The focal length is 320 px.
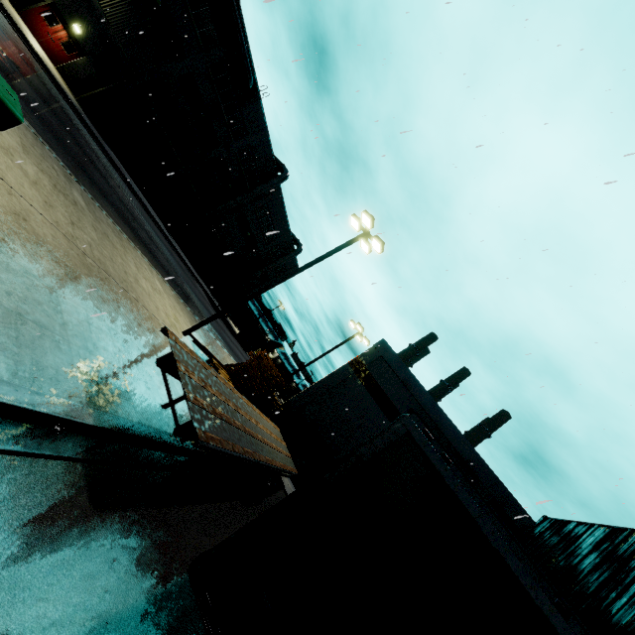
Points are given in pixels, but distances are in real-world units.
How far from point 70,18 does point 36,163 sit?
23.0 m

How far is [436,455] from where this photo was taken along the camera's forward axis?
3.42 m

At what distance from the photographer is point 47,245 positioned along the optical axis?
6.48 metres

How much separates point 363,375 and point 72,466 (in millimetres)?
20720

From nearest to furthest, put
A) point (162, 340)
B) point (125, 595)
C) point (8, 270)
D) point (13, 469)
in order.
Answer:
point (13, 469) < point (125, 595) < point (8, 270) < point (162, 340)

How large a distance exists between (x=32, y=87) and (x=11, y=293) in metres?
16.0

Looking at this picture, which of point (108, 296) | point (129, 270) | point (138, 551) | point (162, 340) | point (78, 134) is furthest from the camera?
point (78, 134)

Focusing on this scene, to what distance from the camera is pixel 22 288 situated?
4.91m

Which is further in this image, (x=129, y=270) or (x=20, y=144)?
(x=129, y=270)

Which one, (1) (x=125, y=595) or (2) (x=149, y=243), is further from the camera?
(2) (x=149, y=243)

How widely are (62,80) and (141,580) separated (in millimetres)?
31753

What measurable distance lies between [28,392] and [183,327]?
1105 cm

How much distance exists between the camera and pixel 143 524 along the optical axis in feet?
16.3

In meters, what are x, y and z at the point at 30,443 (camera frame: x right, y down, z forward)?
(-3.39, 1.48, 3.75)

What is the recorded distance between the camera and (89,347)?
19.1 ft

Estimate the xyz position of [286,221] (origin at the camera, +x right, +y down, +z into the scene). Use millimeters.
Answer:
(-4583, -14042, 46562)

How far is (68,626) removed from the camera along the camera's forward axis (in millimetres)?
3100

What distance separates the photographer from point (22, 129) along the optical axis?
8930 millimetres

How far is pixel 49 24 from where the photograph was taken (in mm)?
21484

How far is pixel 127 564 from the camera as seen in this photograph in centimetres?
422

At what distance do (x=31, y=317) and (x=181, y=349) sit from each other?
2.14 metres

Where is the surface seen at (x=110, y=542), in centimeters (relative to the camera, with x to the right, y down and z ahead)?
(-271, 294, 416)

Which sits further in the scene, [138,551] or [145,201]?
[145,201]
